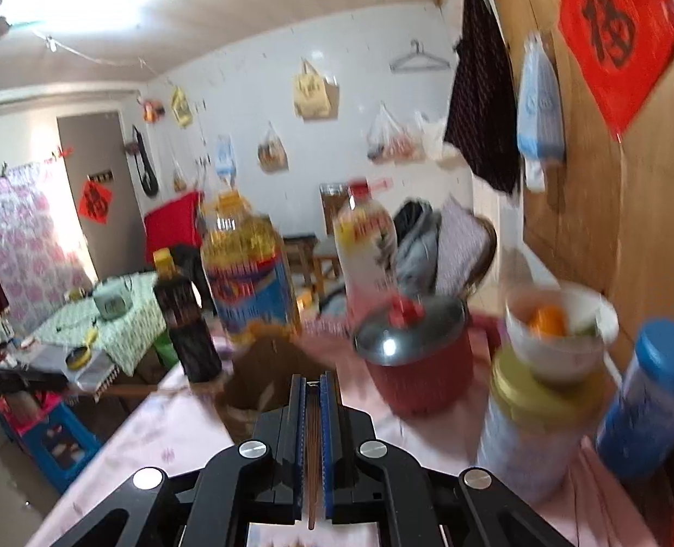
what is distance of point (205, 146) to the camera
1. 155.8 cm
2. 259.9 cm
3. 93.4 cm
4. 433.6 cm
2
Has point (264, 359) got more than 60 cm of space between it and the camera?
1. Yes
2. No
2
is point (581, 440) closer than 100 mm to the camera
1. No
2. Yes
1
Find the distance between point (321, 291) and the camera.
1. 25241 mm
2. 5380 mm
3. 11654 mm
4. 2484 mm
4
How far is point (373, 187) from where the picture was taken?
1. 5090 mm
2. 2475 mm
2
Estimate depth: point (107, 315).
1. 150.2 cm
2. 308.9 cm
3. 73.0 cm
1
